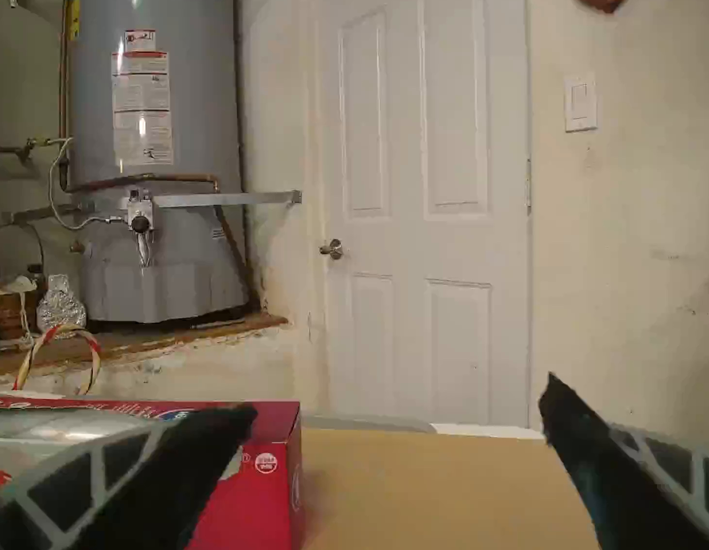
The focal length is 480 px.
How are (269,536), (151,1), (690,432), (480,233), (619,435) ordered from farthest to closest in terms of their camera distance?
(151,1) → (480,233) → (690,432) → (269,536) → (619,435)

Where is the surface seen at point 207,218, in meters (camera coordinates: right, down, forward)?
(-0.523, -0.202, 1.693)

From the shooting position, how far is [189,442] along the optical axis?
0.086 metres

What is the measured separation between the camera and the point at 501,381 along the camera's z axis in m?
1.148

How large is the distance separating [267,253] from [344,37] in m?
0.853

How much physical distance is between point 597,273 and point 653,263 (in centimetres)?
11.4

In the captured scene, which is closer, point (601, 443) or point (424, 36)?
point (601, 443)

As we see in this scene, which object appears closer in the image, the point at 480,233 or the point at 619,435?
the point at 619,435

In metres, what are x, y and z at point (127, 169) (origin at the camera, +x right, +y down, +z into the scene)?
(-0.759, -0.354, 1.571)

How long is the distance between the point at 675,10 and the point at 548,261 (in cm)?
54.4

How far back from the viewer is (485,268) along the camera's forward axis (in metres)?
1.165

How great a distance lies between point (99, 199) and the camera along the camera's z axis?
1583mm

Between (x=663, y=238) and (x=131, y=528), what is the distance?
0.960 m

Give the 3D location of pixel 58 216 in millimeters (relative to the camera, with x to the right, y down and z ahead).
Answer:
(-1070, -212, 1671)

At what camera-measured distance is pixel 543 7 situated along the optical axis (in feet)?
3.111

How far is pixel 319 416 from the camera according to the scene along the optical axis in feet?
1.524

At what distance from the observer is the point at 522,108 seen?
103.7cm

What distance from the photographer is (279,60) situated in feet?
5.740

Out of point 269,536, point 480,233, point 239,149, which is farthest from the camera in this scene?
point 239,149

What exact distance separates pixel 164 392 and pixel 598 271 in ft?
4.315

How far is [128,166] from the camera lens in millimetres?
1571

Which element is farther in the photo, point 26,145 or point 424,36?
point 26,145

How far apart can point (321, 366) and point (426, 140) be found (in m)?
0.907
